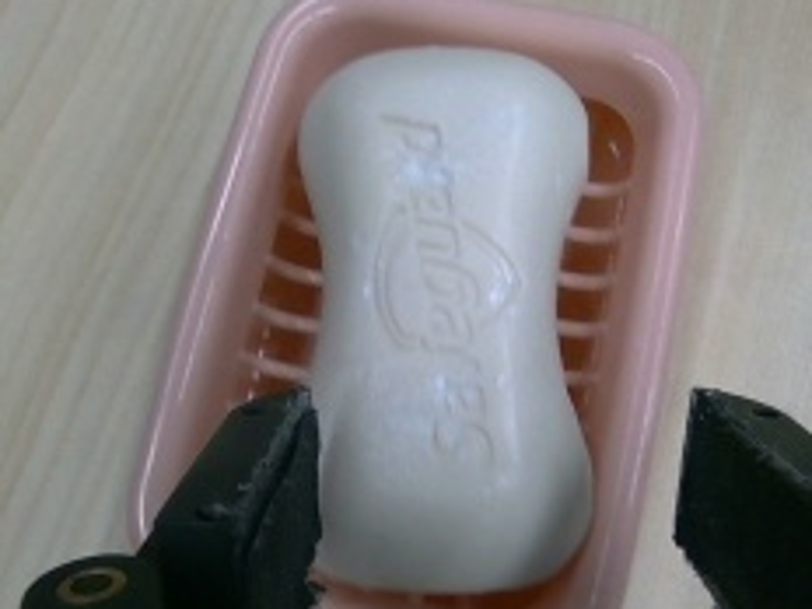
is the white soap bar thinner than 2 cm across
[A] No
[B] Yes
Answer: [A]
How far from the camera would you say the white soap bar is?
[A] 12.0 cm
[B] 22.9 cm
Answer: [A]
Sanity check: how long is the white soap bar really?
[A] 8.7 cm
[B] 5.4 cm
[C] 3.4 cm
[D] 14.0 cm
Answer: [A]
